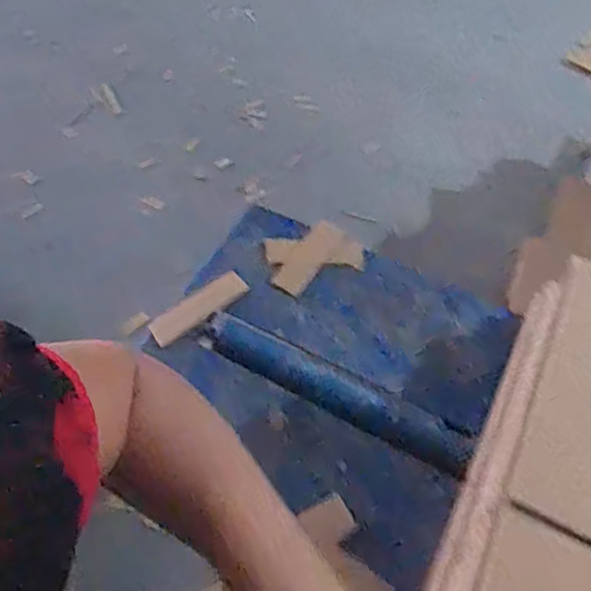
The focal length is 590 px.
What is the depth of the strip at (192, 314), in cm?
71.1
